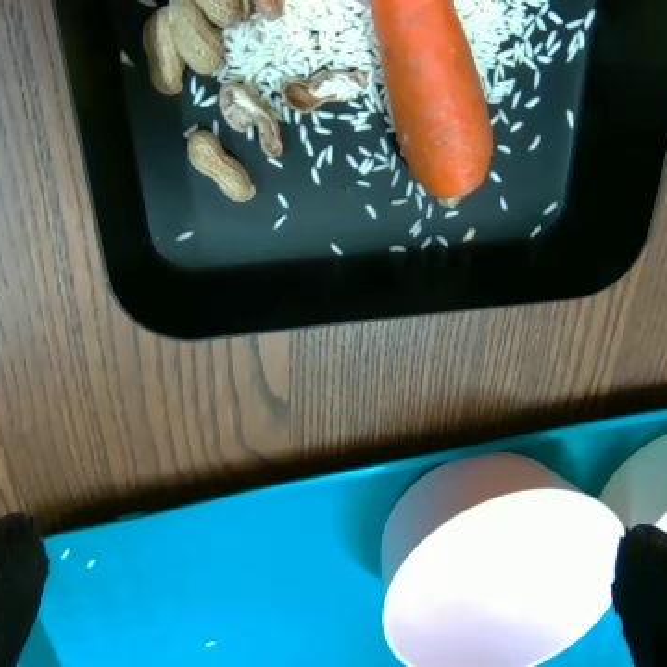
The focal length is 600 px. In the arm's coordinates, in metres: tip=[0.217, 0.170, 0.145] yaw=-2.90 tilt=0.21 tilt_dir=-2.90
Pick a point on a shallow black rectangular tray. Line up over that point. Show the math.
Shallow black rectangular tray: pixel (249, 280)
Spot straight below the gripper: (246, 253)
Error right in the image ≈ 0.000 m
Error up in the image ≈ -0.010 m
Image right, in the arm's axes = (cos(yaw), sin(yaw)) = (cos(-2.90), sin(-2.90)) = (-0.971, -0.239)
Image up, in the arm's axes = (-sin(yaw), cos(yaw)) = (0.239, -0.971)
Move = error right * image right + error up * image up = 0.000 * (-0.971, -0.239) + (-0.010) * (0.239, -0.971) = (-0.002, 0.010) m
Target = tip + move = (0.217, 0.170) + (-0.002, 0.010) = (0.215, 0.180) m
Length of the move = sqrt((-0.002)^2 + 0.010^2) = 0.010 m
Lined up before the move (within 0.02 m)? 0.010 < 0.02, so yes
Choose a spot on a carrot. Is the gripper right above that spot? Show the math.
Carrot: pixel (434, 86)
Spot straight below the gripper: (246, 253)
Error right in the image ≈ 0.058 m
Error up in the image ≈ 0.060 m
Image right, in the arm's axes = (cos(yaw), sin(yaw)) = (cos(-2.90), sin(-2.90)) = (-0.971, -0.239)
Image up, in the arm's axes = (-sin(yaw), cos(yaw)) = (0.239, -0.971)
Move = error right * image right + error up * image up = 0.058 * (-0.971, -0.239) + 0.060 * (0.239, -0.971) = (-0.042, -0.072) m
Target = tip + move = (0.217, 0.170) + (-0.042, -0.072) = (0.175, 0.098) m
Length of the move = sqrt((-0.042)^2 + (-0.072)^2) = 0.083 m
Lined up (within 0.02 m)? 0.083 >= 0.02, so no
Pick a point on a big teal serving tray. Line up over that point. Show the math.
Big teal serving tray: pixel (228, 580)
Spot straight below the gripper: (246, 253)
Error right in the image ≈ -0.018 m
Error up in the image ≈ -0.171 m
Image right, in the arm's axes = (cos(yaw), sin(yaw)) = (cos(-2.90), sin(-2.90)) = (-0.971, -0.239)
Image up, in the arm's axes = (-sin(yaw), cos(yaw)) = (0.239, -0.971)
Move = error right * image right + error up * image up = -0.018 * (-0.971, -0.239) + (-0.171) * (0.239, -0.971) = (-0.023, 0.170) m
Target = tip + move = (0.217, 0.170) + (-0.023, 0.170) = (0.194, 0.340) m
Length of the move = sqrt((-0.023)^2 + 0.170^2) = 0.172 m
Lined up before the move (within 0.02 m)? 0.172 >= 0.02, so no
